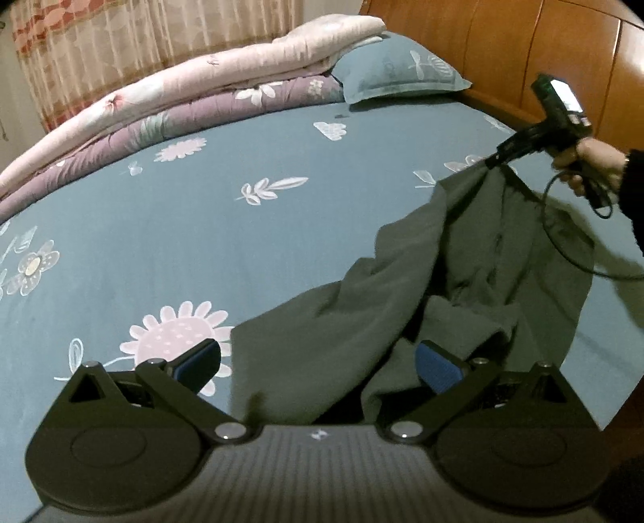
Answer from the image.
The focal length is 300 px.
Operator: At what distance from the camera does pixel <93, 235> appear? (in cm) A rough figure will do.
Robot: approximately 47 centimetres
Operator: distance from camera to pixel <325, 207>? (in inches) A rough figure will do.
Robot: approximately 17 inches
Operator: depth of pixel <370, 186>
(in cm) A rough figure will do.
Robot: approximately 48 centimetres
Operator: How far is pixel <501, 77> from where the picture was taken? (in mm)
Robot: approximately 633 millimetres
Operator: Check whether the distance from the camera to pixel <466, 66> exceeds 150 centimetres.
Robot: no
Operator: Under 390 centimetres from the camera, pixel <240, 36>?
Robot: yes
